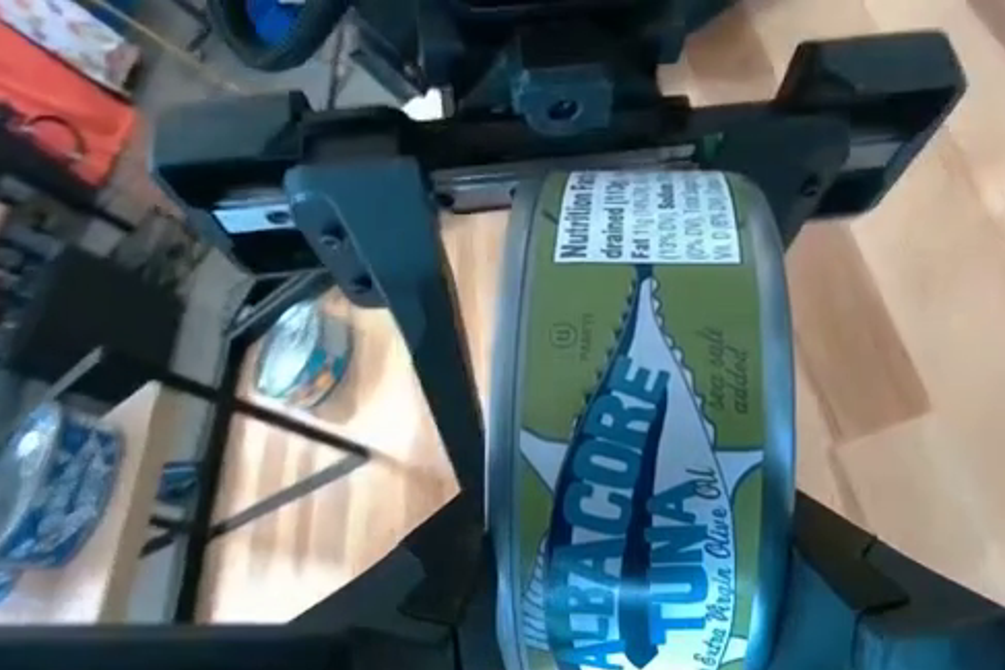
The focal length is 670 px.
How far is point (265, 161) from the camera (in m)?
0.137
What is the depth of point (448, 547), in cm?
7.3
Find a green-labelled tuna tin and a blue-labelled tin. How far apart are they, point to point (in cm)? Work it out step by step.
Green-labelled tuna tin: pixel (642, 415), depth ≈ 7.6 cm
Blue-labelled tin: pixel (54, 466), depth ≈ 33.8 cm
Gap across the image ≈ 27.0 cm
Depth gap = 33.8 − 7.6 = 26.2 cm
Straight-line distance = √(gap across the image² + depth gap²) = √(27.0² + 26.2²) = 37.6 cm
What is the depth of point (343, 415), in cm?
51.7
